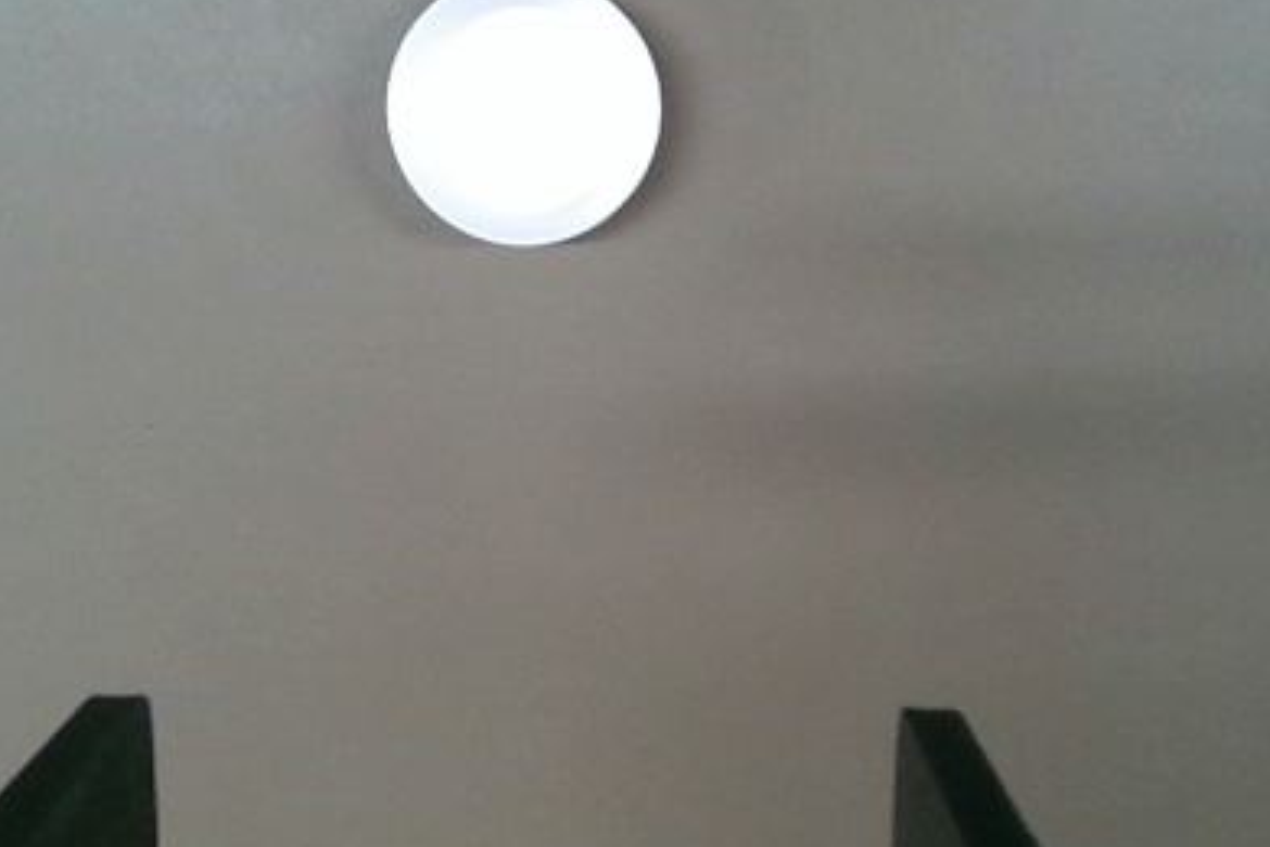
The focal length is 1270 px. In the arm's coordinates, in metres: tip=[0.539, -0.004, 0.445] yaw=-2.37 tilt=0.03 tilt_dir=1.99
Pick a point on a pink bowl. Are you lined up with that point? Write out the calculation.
Pink bowl: at (522, 112)
Going straight down, the gripper lands at: (596, 320)
Offset right in the picture ≈ -0.032 m
Offset up in the picture ≈ 0.101 m
Picture right, in the arm's axes = (cos(yaw), sin(yaw)) = (cos(-2.37), sin(-2.37)) = (-0.717, -0.697)
Picture up, in the arm's axes = (-sin(yaw), cos(yaw)) = (0.697, -0.717)
Move = offset right × picture right + offset up × picture up = -0.032 × (-0.717, -0.697) + 0.101 × (0.697, -0.717) = (0.093, -0.050) m
New position = tip + move = (0.539, -0.004) + (0.093, -0.050) = (0.632, -0.054) m
Distance to move = √(0.093² + (-0.050)²) = 0.106 m
Lined up (within 0.02 m)? 0.106 ≥ 0.02, so no
